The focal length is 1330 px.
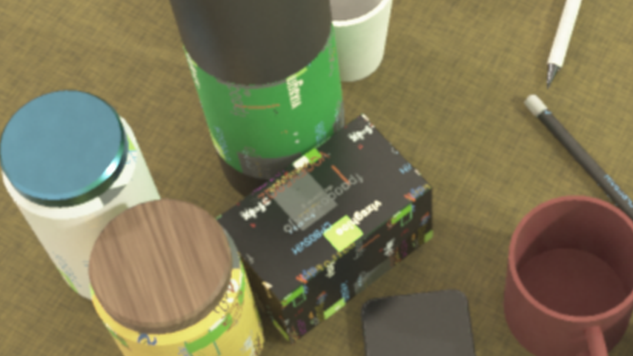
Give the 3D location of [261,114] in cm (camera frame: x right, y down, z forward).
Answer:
(-3.2, -3.7, 78.5)

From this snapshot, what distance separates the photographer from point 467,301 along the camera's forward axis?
33.23 inches

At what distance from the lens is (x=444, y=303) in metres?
0.843

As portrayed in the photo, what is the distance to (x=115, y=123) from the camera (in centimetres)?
75.9

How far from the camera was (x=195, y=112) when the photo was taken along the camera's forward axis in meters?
0.934

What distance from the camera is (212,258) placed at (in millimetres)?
733

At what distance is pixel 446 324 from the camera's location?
0.836m

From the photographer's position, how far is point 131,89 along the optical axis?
3.105 ft

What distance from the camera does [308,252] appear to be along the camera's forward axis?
2.612 ft

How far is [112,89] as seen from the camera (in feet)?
3.109

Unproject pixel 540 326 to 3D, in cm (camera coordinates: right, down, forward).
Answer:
(13.4, 8.9, 78.5)
